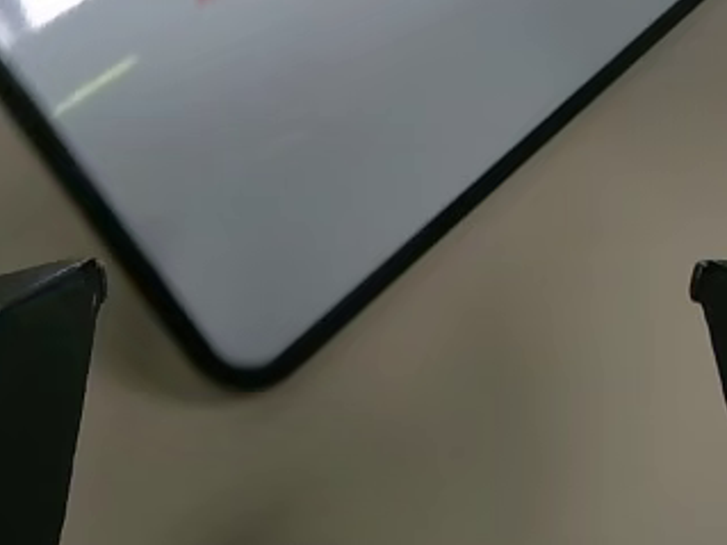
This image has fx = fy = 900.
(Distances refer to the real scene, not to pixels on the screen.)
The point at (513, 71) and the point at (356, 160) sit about 4.2 centimeters from each other.
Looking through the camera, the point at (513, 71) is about 18.5 centimeters away.
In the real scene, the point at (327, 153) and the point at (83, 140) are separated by 4.4 centimeters, point to point.
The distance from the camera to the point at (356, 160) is 16.8 centimeters.
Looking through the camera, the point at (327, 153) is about 16.5 centimeters away.
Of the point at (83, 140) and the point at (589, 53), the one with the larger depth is the point at (589, 53).
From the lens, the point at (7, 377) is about 7.4 centimeters away.
